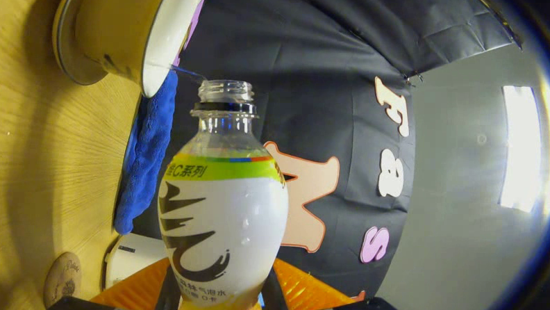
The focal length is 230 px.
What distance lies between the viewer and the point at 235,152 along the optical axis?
9.7 cm

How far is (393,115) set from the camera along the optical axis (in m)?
1.10

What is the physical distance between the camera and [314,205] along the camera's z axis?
775 mm

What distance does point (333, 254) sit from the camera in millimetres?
805

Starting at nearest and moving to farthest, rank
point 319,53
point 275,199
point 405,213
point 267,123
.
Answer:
1. point 275,199
2. point 267,123
3. point 319,53
4. point 405,213

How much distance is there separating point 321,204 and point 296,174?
6.71 inches

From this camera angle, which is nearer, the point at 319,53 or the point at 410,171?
the point at 319,53

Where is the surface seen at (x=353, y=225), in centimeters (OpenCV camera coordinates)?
(34.3, 32.6, 86.2)

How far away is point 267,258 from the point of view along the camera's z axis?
99 millimetres

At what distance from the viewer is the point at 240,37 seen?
0.77m

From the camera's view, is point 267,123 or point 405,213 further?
point 405,213

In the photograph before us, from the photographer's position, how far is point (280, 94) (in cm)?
81.8

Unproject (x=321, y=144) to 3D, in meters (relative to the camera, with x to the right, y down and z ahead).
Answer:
(0.179, -0.043, 0.833)

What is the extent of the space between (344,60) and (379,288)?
55.42 inches

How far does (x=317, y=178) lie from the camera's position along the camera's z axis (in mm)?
776

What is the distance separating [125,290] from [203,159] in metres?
0.08

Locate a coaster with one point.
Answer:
(62, 279)

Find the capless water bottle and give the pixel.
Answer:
(223,222)

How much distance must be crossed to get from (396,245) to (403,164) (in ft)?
1.63
